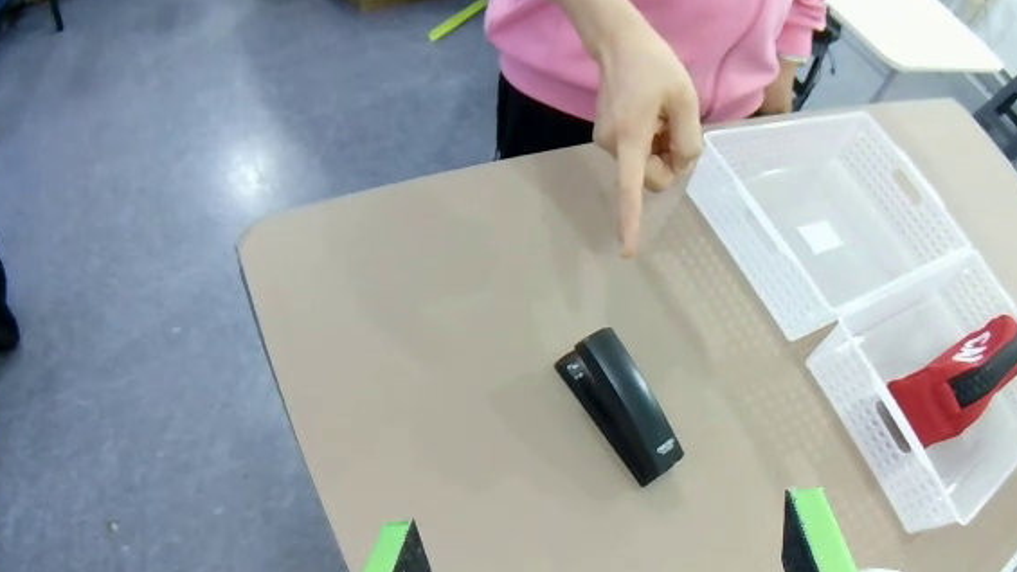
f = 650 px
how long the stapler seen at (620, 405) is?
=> 4.4 inches.
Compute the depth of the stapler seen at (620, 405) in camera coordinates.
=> The depth is 18.2 inches.
